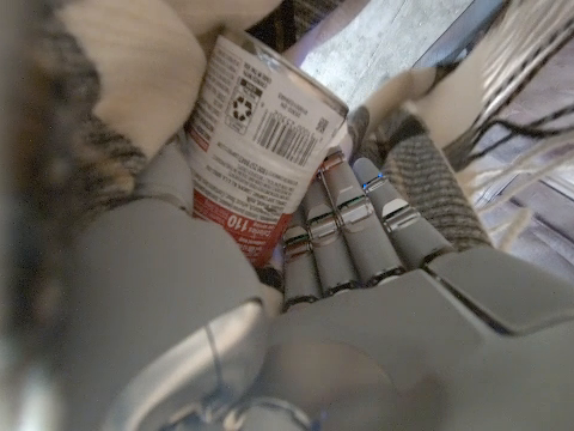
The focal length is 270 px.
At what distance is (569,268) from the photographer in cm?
40.4

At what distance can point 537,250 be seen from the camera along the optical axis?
17.61 inches

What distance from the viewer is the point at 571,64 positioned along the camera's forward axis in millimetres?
487

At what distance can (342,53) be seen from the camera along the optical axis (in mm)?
679

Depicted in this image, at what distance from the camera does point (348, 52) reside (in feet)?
2.230

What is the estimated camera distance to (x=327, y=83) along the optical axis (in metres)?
0.717

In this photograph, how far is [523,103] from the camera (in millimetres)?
542

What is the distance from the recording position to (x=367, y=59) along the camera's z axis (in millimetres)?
698
